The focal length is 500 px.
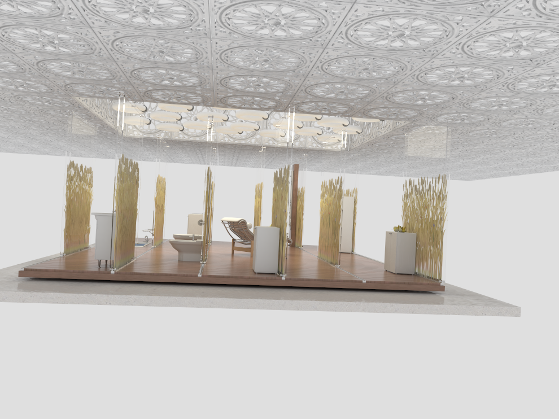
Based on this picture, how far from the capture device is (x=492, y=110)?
26.5ft

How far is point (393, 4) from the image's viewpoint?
425 cm

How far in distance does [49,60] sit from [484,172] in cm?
1569

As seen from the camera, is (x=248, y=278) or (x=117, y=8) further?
(x=248, y=278)

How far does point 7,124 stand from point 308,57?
9576mm

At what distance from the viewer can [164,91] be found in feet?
26.0

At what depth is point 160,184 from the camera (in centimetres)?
1192

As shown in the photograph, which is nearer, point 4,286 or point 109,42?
point 109,42

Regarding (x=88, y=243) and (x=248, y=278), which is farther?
(x=88, y=243)

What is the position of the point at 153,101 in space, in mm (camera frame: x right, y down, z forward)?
(-2196, -1879, 8737)

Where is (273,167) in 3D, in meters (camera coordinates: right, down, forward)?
(-0.27, -1.72, 20.76)

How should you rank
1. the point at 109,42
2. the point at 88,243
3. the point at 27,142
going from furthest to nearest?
the point at 27,142 → the point at 88,243 → the point at 109,42

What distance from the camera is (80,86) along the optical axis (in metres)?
7.93

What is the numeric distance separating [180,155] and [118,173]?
10337 mm

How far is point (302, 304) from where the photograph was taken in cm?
659

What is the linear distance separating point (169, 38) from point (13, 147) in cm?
1498

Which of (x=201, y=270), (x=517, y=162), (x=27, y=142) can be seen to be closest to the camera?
(x=201, y=270)

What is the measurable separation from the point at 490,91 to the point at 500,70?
3.30 ft

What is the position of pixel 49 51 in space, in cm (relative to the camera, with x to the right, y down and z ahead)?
(-280, -192, 609)

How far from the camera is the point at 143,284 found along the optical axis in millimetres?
7266

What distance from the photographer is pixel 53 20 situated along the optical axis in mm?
5021

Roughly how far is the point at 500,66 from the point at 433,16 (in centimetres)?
177

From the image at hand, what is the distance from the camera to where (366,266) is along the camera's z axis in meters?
9.91
